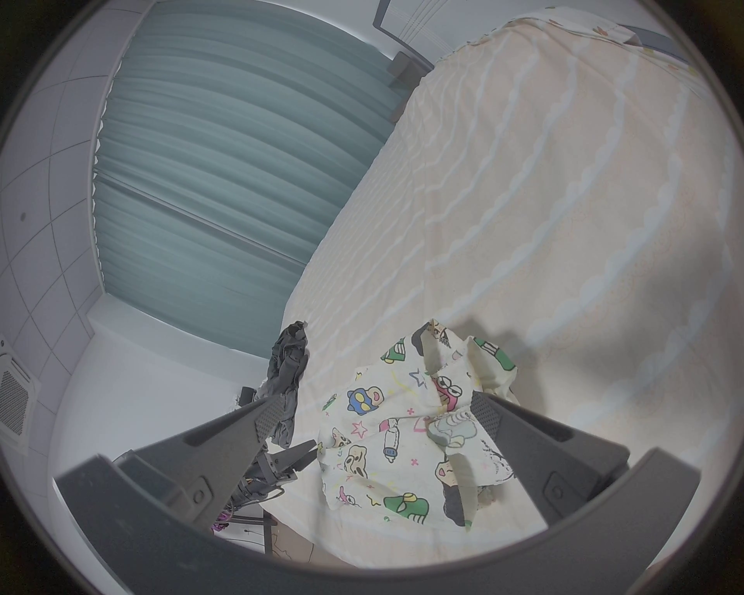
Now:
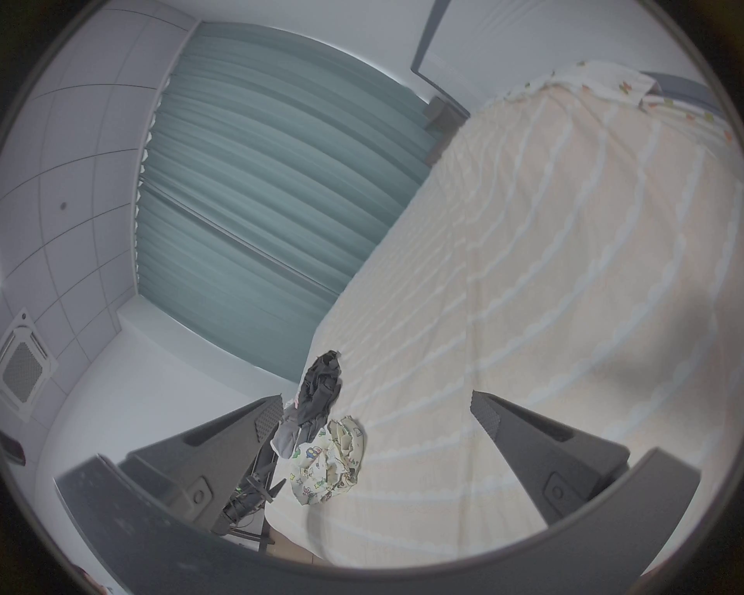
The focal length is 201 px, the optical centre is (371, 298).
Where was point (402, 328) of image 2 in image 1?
[362, 286]
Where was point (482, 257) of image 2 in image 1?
[442, 198]
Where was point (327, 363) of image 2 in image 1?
[293, 335]
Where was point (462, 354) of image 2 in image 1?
[422, 306]
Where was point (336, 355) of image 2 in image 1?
[303, 325]
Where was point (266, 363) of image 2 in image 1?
[242, 344]
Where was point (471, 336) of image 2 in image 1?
[431, 283]
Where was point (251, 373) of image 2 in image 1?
[229, 356]
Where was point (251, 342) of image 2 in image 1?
[224, 324]
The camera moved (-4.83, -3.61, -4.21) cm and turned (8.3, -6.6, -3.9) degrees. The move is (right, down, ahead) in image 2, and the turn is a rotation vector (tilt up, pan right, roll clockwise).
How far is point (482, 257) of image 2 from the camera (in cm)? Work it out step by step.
Match in image 1: (442, 198)
Lens distortion: too large to triangulate
Depth ≈ 36.0 cm
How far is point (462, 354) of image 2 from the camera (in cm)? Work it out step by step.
Match in image 1: (422, 306)
Lens distortion: too large to triangulate
Depth ≈ 30.7 cm
